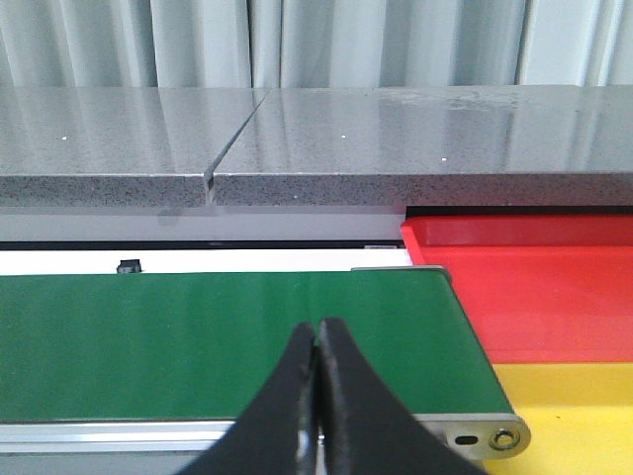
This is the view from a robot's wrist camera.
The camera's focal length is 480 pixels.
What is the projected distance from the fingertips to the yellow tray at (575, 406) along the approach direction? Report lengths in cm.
16.7
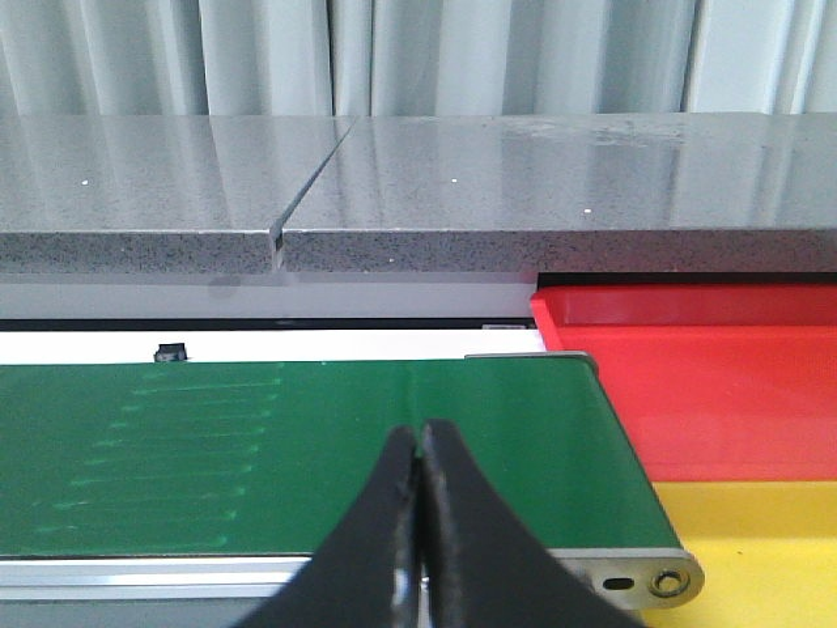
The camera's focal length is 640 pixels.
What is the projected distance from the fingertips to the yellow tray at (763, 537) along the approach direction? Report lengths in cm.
16.5
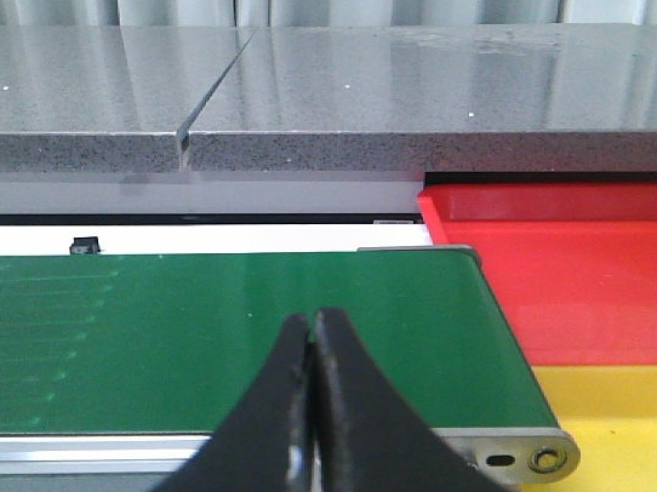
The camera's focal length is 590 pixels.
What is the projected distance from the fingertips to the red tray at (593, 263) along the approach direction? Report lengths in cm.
33.6
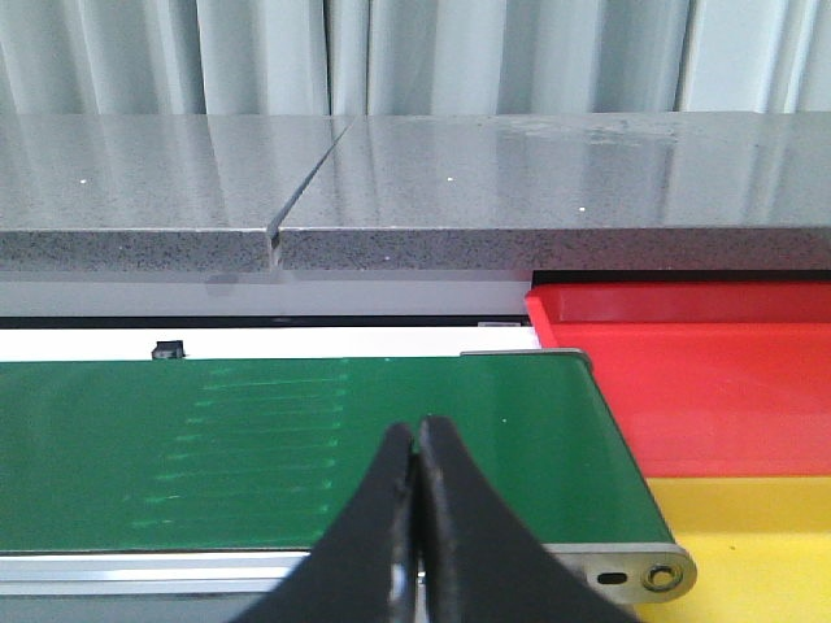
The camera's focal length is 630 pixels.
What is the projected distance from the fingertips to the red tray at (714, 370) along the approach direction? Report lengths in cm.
33.4
